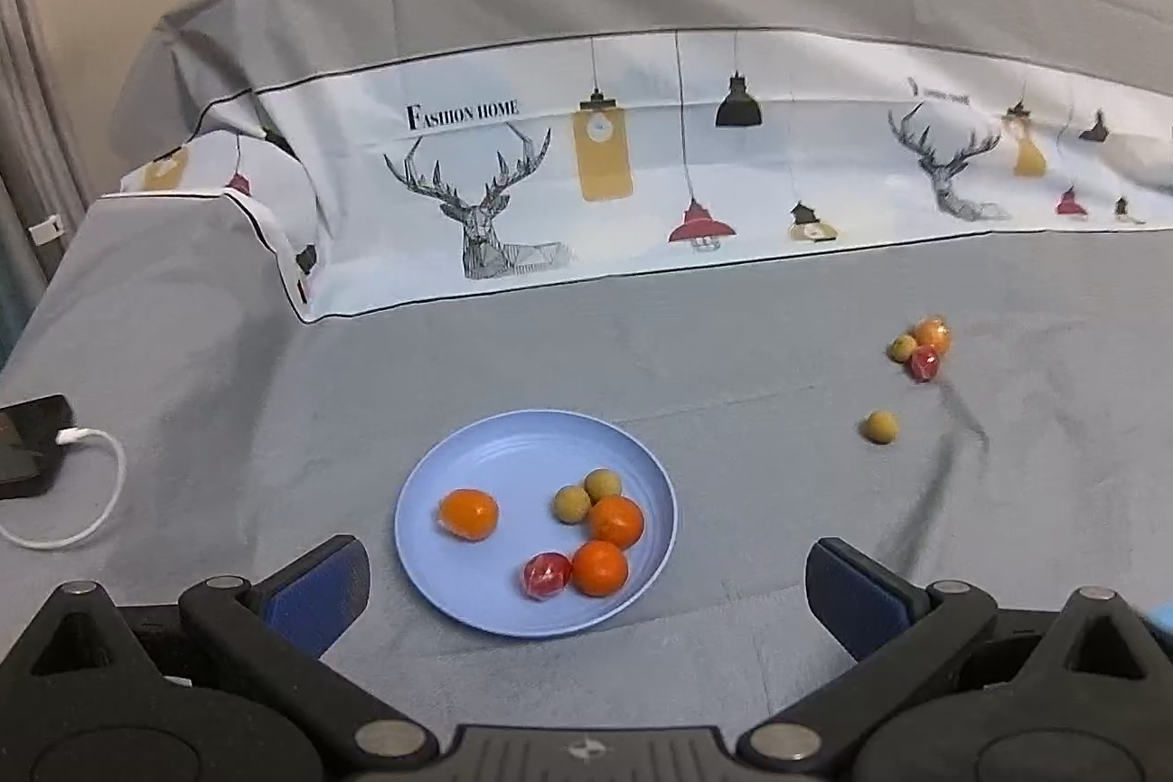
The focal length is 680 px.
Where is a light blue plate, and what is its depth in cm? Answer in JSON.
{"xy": [523, 456], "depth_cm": 52.4}
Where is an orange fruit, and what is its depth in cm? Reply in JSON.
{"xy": [599, 566], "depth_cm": 42.8}
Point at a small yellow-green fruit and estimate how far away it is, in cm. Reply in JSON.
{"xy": [568, 504], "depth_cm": 47.9}
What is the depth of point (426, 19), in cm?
66.4
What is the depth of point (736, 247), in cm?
75.6
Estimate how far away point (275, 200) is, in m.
0.63
